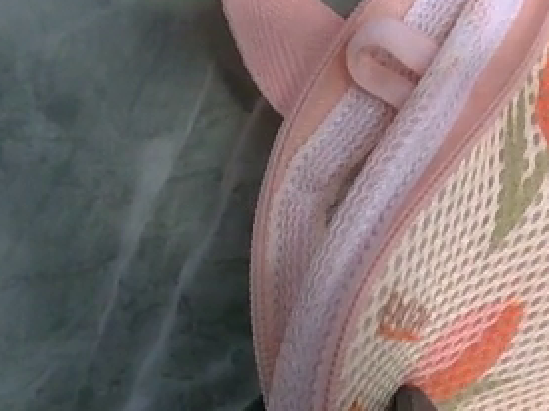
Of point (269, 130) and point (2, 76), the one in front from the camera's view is point (2, 76).
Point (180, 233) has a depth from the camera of 139 millimeters.
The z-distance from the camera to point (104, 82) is 128 millimeters.
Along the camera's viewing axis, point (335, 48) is 128 millimeters out.
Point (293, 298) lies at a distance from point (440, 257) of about 26 millimeters.
